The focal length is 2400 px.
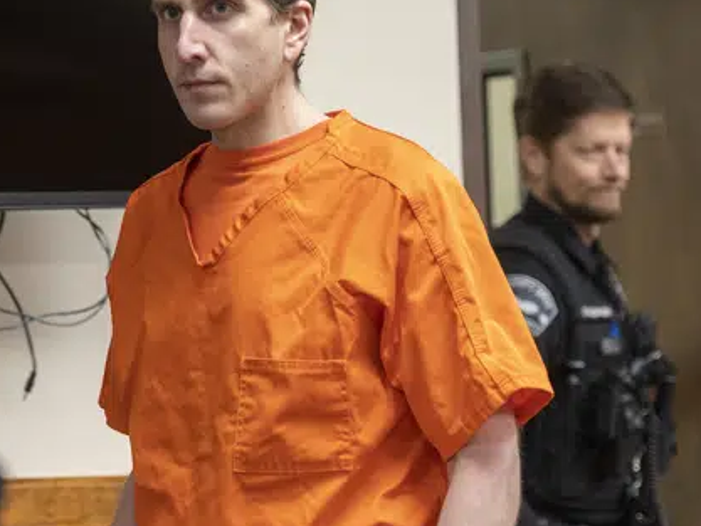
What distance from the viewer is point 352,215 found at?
2.60m

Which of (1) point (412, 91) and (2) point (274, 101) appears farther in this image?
(1) point (412, 91)

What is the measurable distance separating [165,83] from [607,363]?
114 cm

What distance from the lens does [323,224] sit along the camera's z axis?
2.60 metres

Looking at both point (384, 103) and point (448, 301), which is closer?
point (448, 301)

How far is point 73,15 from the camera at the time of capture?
12.1ft

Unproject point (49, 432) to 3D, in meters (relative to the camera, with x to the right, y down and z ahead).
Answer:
(-0.49, 0.27, 3.87)

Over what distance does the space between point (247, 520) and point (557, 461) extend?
76.2 inches

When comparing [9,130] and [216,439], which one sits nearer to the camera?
[216,439]

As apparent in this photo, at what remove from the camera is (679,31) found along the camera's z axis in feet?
18.1

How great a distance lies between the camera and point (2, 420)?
3.84 meters

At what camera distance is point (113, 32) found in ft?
12.2

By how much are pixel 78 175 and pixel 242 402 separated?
1.19 meters

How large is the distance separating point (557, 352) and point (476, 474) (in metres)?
1.89

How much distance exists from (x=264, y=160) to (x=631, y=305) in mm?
3086

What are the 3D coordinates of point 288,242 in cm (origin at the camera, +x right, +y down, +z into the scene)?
(-7, -2, 260)

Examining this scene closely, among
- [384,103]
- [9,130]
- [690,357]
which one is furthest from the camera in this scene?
[690,357]

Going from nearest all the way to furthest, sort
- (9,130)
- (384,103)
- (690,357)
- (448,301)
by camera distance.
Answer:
(448,301)
(9,130)
(384,103)
(690,357)

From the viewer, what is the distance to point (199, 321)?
8.64ft

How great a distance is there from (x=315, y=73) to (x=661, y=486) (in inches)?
68.1

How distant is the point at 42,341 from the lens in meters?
3.87

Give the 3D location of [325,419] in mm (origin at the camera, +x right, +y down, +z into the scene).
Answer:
(-27, 166, 2550)

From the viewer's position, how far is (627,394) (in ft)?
14.6
